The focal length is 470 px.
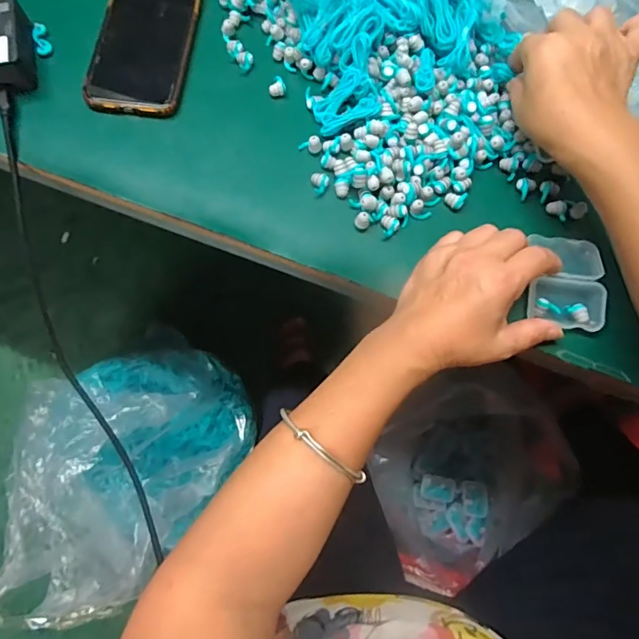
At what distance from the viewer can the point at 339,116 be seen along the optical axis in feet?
1.27

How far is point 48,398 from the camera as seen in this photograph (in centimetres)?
64.7

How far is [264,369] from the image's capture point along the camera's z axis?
1.04 metres

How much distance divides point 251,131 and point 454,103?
0.17m

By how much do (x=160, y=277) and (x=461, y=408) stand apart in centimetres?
72.2

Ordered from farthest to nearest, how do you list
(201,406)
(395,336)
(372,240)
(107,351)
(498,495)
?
(107,351), (201,406), (498,495), (372,240), (395,336)

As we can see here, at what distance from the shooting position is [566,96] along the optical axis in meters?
0.33

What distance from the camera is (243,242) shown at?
36.7 centimetres

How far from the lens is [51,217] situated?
3.463 ft

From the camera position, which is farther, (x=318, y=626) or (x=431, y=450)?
(x=431, y=450)

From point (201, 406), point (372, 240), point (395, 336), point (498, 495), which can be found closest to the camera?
point (395, 336)

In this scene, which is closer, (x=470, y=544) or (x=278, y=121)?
(x=278, y=121)

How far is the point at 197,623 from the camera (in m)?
0.23

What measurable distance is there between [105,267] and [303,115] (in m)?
0.85

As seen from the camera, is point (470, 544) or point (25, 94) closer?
point (25, 94)

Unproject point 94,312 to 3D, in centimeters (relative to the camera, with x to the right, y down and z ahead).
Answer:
(-52.5, -1.8, 108.1)

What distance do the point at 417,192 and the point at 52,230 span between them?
985 millimetres

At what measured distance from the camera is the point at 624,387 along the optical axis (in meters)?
0.36

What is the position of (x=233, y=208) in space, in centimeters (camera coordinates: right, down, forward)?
(-6.9, -8.9, 37.2)

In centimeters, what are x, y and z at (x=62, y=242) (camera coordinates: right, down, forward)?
(-60.2, -18.2, 107.4)

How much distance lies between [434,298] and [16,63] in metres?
0.38

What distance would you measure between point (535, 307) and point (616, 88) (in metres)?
0.16

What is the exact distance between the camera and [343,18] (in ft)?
1.23
